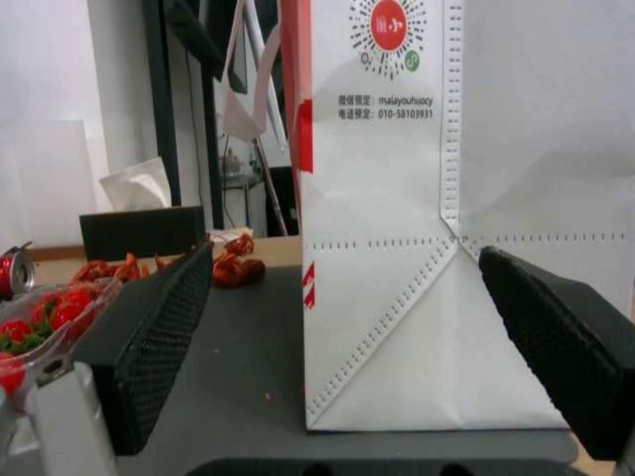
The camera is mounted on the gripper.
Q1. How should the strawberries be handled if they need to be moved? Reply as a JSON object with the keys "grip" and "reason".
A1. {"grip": "Hold the clear container by its sides with light force and keep it level", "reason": "The fruit bruises easily and the container is open, so squeezing or tilting could crush or spill it"}

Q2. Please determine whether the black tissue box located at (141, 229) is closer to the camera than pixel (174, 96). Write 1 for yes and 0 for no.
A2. 1

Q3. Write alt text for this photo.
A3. A large white folded paper package with printed text stands on a dark surface between two black gripper fingers, with food and a tissue box to the left.

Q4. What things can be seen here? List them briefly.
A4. White paper package, strawberries in a clear container, red crayfish, black tissue box, red can, gripper fingers

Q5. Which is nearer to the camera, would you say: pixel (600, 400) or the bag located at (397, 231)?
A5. Pixel (600, 400)

